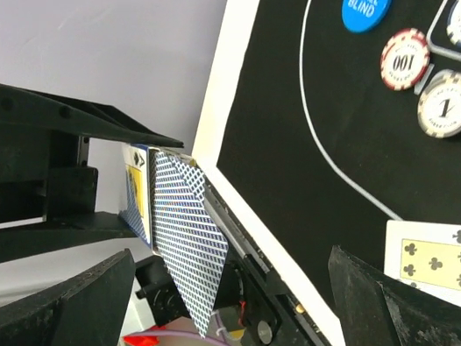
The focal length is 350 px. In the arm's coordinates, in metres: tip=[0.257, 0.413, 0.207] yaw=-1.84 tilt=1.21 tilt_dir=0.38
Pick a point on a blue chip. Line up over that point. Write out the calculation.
Blue chip: pixel (362, 15)
Going straight down, the gripper lands at: (231, 257)
Gap right in the picture: about -0.074 m, after correcting for the viewing angle (in raw pixels, the point is right of the landing spot)
Gap up in the picture: about 0.188 m
Picture right, in the arm's axes = (cos(yaw), sin(yaw)) = (cos(-1.84), sin(-1.84)) = (-0.266, -0.964)
Picture up, in the arm's axes = (-sin(yaw), cos(yaw)) = (0.964, -0.266)
Move = gap right * picture right + gap up * picture up = -0.074 * (-0.266, -0.964) + 0.188 * (0.964, -0.266) = (0.201, 0.021) m
New position = tip + move = (0.257, 0.413) + (0.201, 0.021) = (0.458, 0.434) m
Distance to move = sqrt(0.201^2 + 0.021^2) = 0.202 m
Lined up before moving (within 0.02 m)? 0.202 >= 0.02, so no
